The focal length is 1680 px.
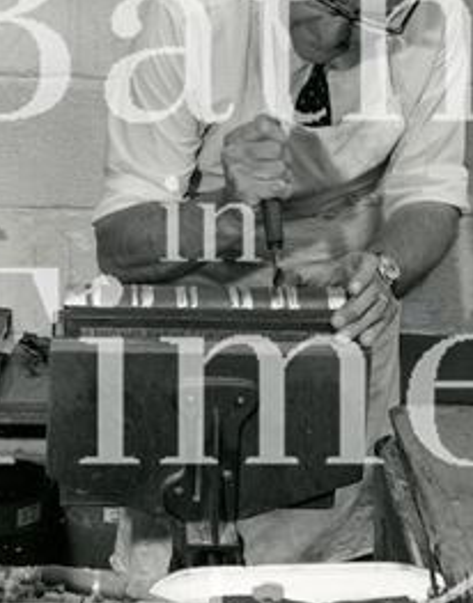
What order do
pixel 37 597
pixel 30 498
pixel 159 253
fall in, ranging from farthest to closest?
pixel 30 498 > pixel 159 253 > pixel 37 597

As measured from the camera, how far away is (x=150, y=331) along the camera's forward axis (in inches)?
75.5

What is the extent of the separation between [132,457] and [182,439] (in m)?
0.06

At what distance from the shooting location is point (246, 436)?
75.3 inches

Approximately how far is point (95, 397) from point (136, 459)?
0.08 m

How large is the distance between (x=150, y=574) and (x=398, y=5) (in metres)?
0.89

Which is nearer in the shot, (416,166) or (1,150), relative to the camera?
(416,166)

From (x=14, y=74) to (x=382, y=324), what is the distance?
1.30 metres

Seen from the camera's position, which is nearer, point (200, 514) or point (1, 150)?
point (200, 514)

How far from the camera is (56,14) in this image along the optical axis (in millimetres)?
3386

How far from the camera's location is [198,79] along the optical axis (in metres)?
2.70

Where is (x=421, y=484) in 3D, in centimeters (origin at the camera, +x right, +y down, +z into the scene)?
(23, 23, 215)

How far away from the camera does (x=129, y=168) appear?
269cm

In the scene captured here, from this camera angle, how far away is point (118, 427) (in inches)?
74.6

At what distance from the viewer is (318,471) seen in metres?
2.00

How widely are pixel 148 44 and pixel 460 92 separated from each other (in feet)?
1.84

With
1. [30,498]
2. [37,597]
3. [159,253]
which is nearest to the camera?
[37,597]

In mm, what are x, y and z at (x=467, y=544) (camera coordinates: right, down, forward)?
(267, 282, 1962)

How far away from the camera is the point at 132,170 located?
8.82ft

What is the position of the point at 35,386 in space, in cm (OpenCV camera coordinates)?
(-37, 16, 314)

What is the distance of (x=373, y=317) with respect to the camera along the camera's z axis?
7.24 ft

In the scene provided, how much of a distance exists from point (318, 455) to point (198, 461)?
0.50ft
